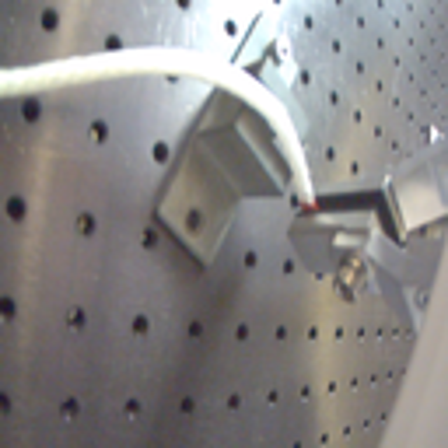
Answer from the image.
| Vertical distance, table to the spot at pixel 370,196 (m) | 0.061 |
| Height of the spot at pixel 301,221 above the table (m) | 0.035 |
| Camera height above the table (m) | 0.125 |
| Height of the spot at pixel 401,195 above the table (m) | 0.070 |
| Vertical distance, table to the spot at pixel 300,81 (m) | 0.000 |
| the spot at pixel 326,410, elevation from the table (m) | 0.000 |
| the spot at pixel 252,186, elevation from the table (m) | 0.015 |
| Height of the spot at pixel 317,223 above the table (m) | 0.044 |
